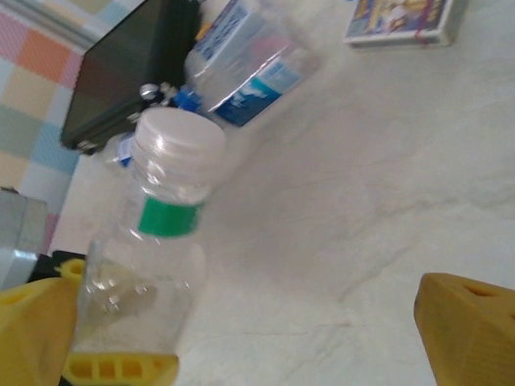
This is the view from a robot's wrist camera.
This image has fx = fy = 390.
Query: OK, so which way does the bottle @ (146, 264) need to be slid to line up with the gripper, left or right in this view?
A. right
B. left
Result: A
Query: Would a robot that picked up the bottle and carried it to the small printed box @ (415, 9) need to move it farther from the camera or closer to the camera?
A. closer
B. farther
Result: B
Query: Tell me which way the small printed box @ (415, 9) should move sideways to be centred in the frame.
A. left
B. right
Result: A
